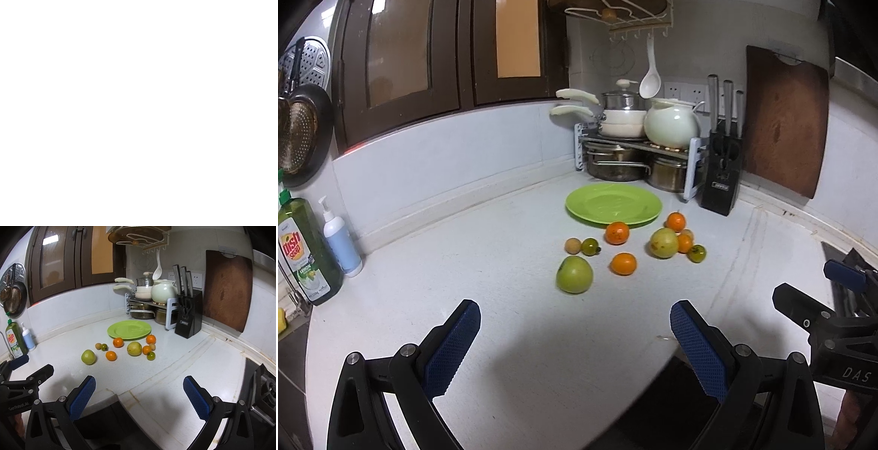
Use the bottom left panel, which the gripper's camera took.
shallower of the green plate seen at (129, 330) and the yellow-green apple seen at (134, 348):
yellow-green apple
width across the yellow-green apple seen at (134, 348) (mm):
51
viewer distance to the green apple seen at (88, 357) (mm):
314
